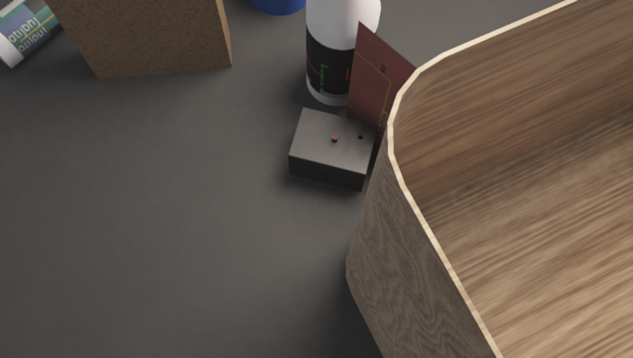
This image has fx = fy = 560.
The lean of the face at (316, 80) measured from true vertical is 0°.
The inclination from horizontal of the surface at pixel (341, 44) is 90°.
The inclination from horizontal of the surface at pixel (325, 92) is 90°.
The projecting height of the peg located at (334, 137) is 0.7cm.
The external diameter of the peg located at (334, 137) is 0.5cm.
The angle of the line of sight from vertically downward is 20°.
